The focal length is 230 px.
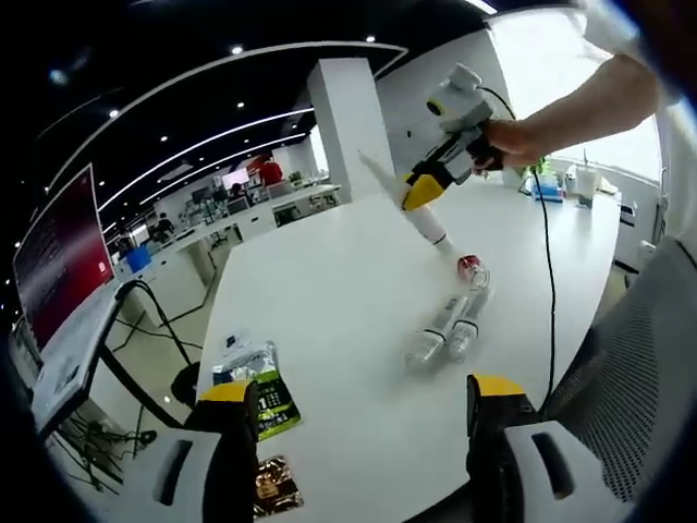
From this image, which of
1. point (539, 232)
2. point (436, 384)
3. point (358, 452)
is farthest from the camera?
point (539, 232)

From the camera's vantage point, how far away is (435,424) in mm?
164

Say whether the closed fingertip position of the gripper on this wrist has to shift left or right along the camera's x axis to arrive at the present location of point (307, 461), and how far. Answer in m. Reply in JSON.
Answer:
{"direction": "left", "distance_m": 0.043}

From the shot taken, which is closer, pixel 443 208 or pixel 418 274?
pixel 418 274

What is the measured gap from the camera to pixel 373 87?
2228 mm

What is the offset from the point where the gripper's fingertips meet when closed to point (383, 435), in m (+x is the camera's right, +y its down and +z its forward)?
(0.025, 0.091, 0.042)

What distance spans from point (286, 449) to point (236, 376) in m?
0.136

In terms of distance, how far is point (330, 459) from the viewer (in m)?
0.152

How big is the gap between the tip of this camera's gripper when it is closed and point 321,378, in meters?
0.139

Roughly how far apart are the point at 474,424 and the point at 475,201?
0.865m

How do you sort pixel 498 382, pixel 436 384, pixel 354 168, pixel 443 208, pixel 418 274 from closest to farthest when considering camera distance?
pixel 498 382
pixel 436 384
pixel 418 274
pixel 443 208
pixel 354 168

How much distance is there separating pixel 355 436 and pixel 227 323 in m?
0.330

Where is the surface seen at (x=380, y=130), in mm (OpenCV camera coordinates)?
(279, -1855, 2530)

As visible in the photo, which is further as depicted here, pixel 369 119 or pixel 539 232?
pixel 369 119

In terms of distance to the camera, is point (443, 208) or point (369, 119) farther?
point (369, 119)

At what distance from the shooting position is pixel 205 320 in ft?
6.242

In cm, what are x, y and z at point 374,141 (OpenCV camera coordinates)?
(19.2, -169.4, 256.6)

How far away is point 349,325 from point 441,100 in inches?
12.38

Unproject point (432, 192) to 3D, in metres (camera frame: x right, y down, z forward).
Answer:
(0.085, -0.095, 0.243)

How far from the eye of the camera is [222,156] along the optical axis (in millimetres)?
4325

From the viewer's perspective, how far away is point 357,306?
1.147 ft

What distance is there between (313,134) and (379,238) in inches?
212.19

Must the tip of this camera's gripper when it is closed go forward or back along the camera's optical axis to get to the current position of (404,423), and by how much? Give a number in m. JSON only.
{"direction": "forward", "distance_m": 0.049}

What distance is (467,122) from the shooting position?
20.0cm

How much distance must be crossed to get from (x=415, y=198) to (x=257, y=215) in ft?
7.664

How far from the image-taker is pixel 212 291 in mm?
2474

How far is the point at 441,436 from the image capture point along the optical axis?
0.152m
